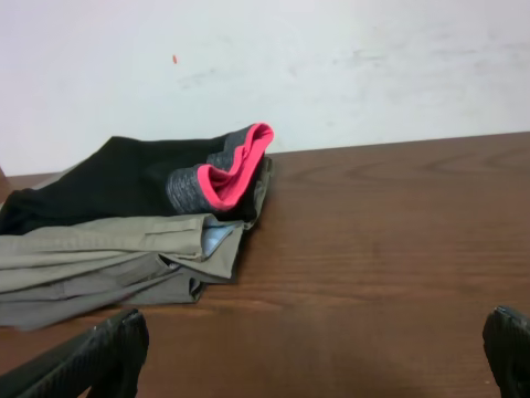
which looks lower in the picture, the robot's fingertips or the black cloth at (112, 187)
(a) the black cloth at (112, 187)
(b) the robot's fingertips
b
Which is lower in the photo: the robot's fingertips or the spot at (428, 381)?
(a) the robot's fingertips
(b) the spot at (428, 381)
b
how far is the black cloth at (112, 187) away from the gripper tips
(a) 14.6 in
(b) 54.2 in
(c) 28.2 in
a
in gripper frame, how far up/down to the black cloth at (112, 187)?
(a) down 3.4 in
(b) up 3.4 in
a
